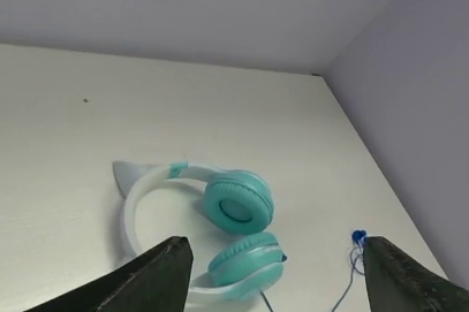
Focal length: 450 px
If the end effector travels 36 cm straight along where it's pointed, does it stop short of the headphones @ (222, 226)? no
